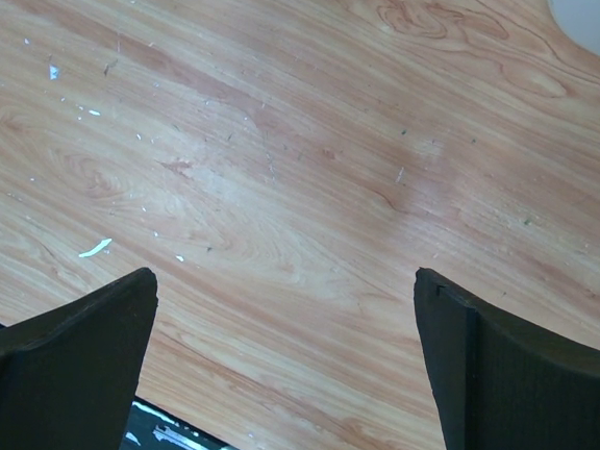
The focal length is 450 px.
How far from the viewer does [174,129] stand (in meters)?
0.323

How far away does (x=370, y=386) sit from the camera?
35.1 cm

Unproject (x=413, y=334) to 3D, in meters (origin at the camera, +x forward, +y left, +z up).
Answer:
(0.335, -0.084, -0.082)

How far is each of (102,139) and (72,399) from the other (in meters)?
0.278

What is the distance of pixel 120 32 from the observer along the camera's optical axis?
312 mm

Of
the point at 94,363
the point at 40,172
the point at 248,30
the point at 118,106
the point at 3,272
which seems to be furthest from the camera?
the point at 3,272

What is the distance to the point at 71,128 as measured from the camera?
0.336 metres

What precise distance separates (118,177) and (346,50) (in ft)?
0.630

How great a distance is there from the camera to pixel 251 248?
1.107ft

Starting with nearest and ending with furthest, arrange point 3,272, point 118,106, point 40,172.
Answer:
point 118,106, point 40,172, point 3,272

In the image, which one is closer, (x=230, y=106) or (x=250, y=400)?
(x=230, y=106)

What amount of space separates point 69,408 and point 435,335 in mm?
92

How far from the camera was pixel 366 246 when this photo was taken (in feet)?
1.060

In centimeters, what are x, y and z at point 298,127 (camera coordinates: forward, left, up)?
(30.9, 0.1, 6.7)

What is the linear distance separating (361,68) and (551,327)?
22.6 cm

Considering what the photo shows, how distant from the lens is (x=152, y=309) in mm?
145

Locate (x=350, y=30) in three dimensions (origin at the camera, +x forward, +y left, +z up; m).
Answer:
(0.288, -0.033, 0.126)

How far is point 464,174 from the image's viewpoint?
0.300 m

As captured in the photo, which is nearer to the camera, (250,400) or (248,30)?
(248,30)

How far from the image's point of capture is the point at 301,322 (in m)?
0.346

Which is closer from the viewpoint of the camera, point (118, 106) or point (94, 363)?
point (94, 363)

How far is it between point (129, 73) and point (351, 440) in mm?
332

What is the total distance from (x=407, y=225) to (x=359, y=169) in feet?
0.171
